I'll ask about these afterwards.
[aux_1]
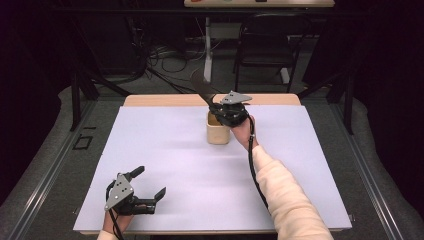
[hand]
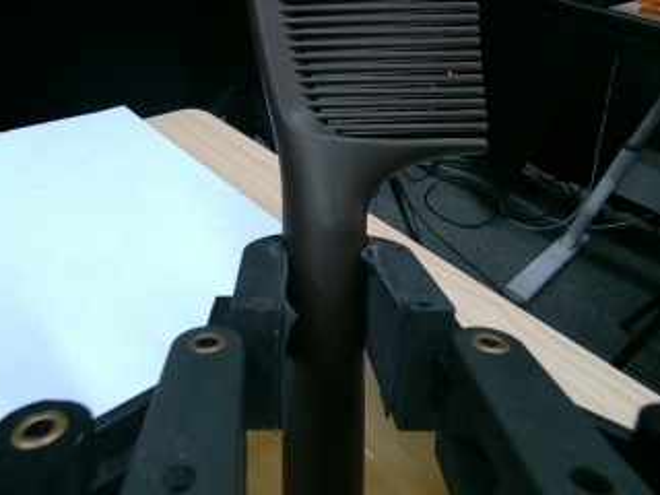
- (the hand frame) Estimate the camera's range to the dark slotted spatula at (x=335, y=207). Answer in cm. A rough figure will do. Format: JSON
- {"estimate_cm": 10}
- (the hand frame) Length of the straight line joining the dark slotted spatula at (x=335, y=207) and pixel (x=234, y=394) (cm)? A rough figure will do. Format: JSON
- {"estimate_cm": 5}
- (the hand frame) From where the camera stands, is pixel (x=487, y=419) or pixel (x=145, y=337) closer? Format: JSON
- {"estimate": "pixel (x=487, y=419)"}
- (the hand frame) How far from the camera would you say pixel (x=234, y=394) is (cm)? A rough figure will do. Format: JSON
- {"estimate_cm": 6}
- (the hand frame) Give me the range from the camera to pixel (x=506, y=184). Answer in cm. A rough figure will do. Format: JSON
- {"estimate_cm": 158}
